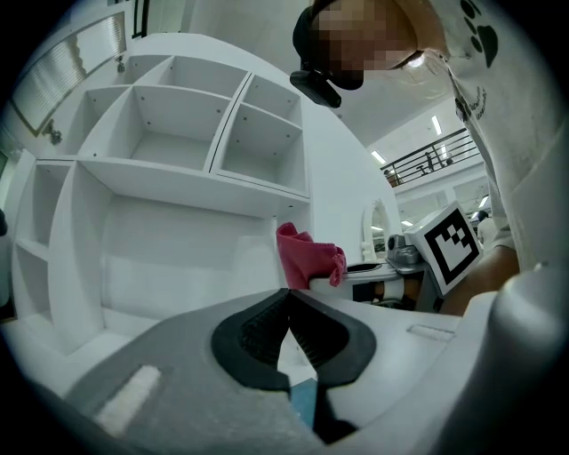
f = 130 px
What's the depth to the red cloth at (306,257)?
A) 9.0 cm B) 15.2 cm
B
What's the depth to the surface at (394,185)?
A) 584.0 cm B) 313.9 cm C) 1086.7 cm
B
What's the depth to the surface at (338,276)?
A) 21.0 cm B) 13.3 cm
B
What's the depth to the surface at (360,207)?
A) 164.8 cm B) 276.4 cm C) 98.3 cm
C
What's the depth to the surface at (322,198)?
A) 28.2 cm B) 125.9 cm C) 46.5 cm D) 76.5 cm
D
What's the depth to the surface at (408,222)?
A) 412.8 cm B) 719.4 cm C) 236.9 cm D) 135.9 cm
A
